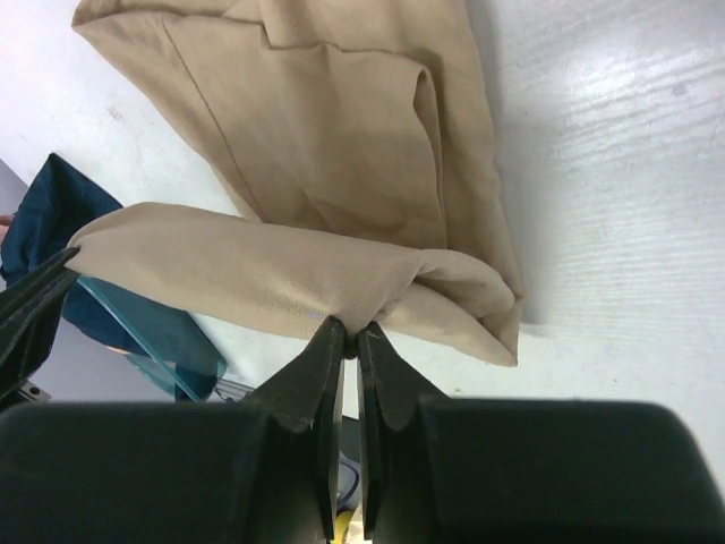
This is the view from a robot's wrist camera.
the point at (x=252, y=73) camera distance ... 25.0 centimeters.
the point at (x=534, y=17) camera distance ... 16.1 centimeters.
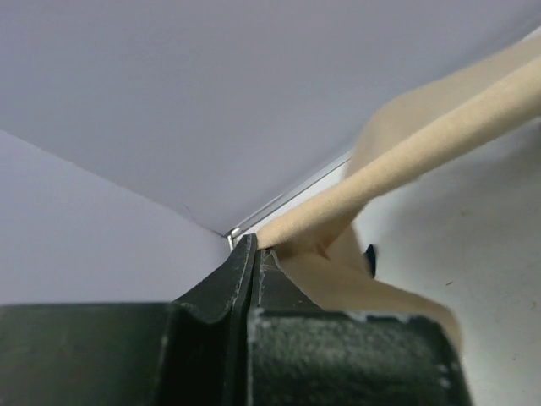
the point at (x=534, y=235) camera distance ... 51.6 centimeters.
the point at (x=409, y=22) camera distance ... 60.4 centimeters.
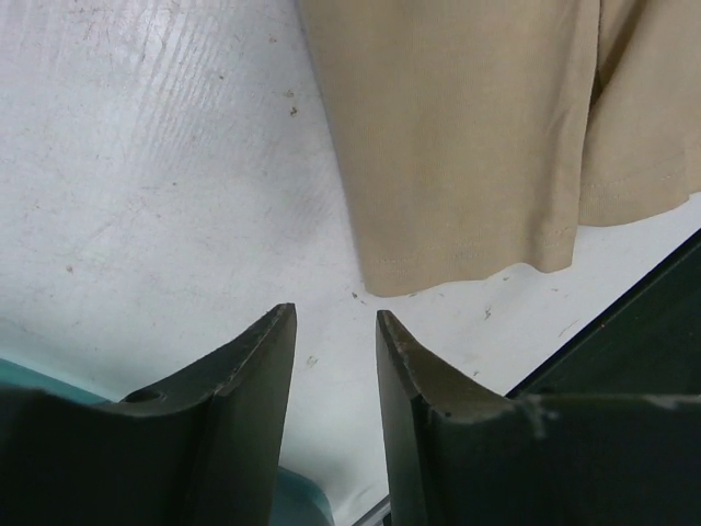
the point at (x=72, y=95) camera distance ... 15.4 centimeters.
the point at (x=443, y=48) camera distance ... 15.8 centimeters.
